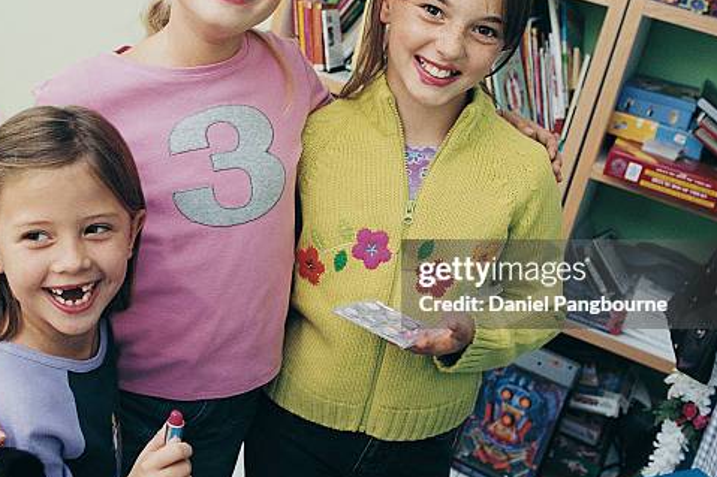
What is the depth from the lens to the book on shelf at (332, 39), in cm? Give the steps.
Opposite edges: (330, 7), (333, 70)
Real span across the line of sight ≈ 15.5 cm
Span in pixels = √((333 − 330)² + (70 − 7)²) = 63 px
Focal length ≈ 890 px
Depth = focal length × real span ÷ span in pixels = 890 × 15.5 ÷ 63 = 219.0 cm
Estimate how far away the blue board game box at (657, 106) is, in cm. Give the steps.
Opposite edges: (621, 91), (696, 111)
Real span across the line of sight ≈ 17.0 cm
Span in pixels = √((696 − 621)² + (111 − 91)²) = 78 px
Depth = focal length × real span ÷ span in pixels = 890 × 17.0 ÷ 78 = 194.0 cm
